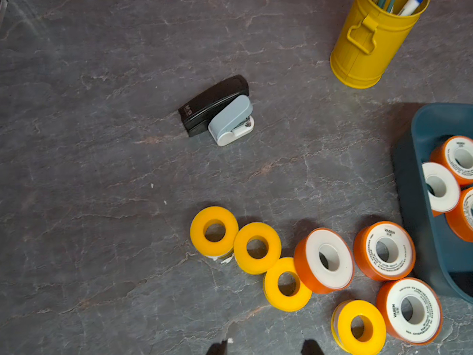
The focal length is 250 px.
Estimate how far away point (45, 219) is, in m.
0.305
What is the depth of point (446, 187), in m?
0.341
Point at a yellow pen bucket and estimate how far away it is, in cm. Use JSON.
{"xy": [374, 33], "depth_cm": 32.0}
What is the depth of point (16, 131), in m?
0.333
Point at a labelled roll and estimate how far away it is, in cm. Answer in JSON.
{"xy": [418, 330], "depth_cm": 29.1}
